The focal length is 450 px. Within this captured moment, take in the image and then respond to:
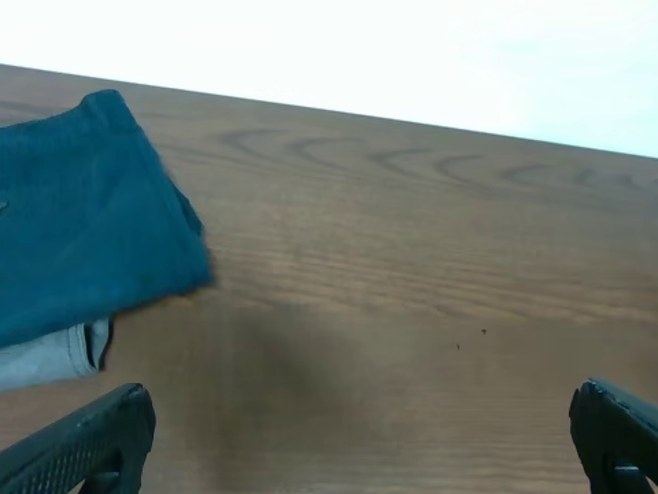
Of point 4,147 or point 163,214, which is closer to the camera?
point 163,214

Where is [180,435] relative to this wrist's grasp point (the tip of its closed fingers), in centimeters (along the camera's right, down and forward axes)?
(-11.9, 11.0, 25.1)

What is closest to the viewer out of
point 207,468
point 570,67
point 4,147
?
point 207,468

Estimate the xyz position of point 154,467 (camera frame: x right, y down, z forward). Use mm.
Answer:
(-126, 159, 329)

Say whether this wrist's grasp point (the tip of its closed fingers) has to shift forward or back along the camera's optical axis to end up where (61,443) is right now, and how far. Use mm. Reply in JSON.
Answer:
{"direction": "back", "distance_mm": 23}

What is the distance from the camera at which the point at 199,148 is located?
0.561 m

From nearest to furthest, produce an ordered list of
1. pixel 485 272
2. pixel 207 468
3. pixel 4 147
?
pixel 207 468, pixel 4 147, pixel 485 272

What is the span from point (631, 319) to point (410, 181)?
0.315 metres

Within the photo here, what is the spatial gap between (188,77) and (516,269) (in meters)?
0.500

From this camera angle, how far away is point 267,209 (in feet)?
1.686

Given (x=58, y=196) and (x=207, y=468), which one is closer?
(x=207, y=468)

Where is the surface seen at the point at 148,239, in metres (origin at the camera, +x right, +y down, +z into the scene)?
(-0.145, -0.006, 0.373)

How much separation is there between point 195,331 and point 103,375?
0.251 feet

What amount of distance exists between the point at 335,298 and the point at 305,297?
0.030 m

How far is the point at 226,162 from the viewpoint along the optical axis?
553 mm

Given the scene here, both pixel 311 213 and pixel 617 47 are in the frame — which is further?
pixel 617 47

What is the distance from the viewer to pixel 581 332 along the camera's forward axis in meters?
0.470

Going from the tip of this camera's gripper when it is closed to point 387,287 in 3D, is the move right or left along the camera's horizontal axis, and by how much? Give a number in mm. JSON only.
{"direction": "right", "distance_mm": 56}

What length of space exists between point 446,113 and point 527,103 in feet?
0.405

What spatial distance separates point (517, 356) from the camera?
1.435 ft

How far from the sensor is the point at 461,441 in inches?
14.73

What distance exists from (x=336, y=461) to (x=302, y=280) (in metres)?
0.176

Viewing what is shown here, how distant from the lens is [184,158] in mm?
546

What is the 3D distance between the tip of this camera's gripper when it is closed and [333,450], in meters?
0.290

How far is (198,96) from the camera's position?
0.632 metres

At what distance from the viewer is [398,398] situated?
15.39 inches

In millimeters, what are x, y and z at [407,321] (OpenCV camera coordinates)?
(80, 75, 444)
